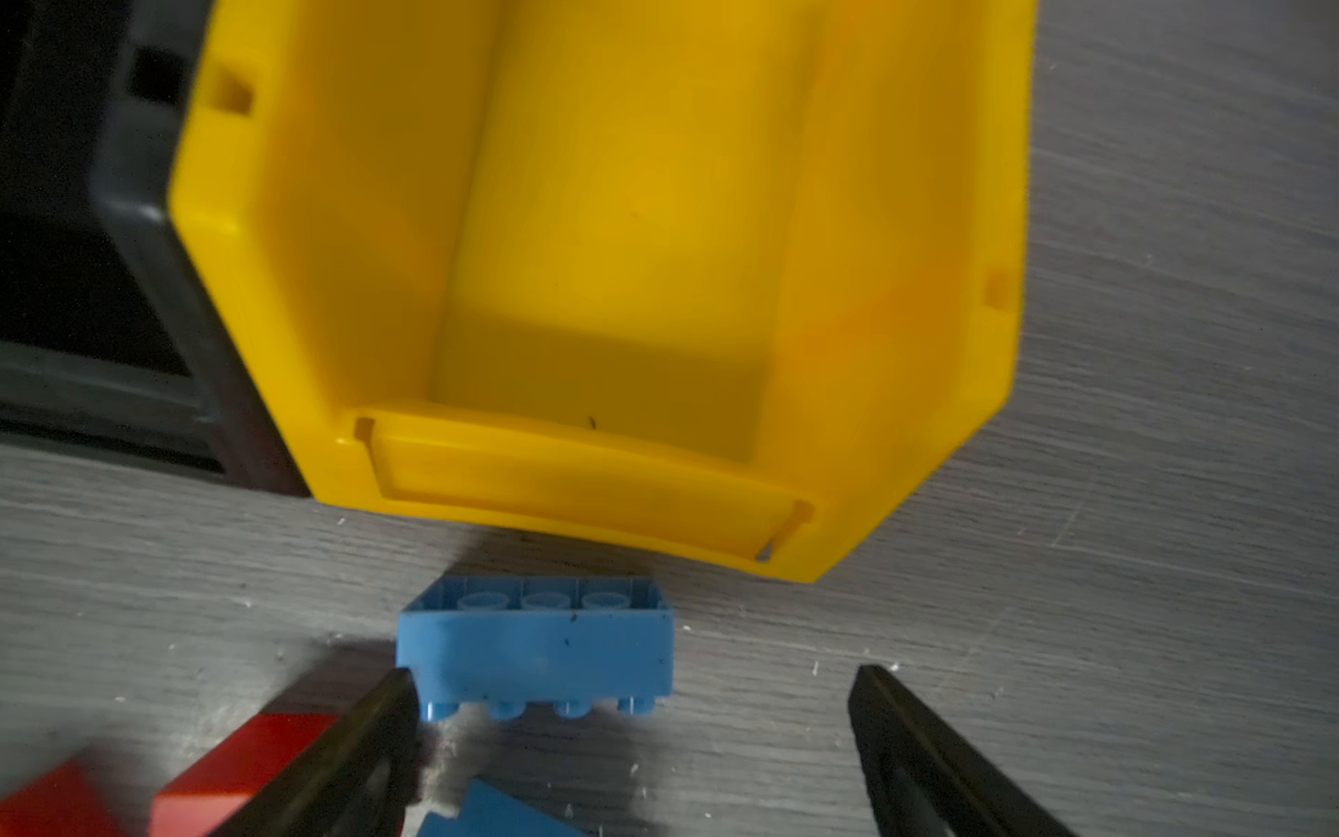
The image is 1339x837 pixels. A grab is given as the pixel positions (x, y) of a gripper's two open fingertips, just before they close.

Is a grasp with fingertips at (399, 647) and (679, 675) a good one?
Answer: Yes

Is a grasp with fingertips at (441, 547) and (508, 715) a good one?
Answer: Yes

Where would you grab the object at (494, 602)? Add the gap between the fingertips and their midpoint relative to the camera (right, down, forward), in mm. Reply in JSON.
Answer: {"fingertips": [[393, 646], [695, 611]], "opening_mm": 83, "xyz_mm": [-28, 54, 131]}

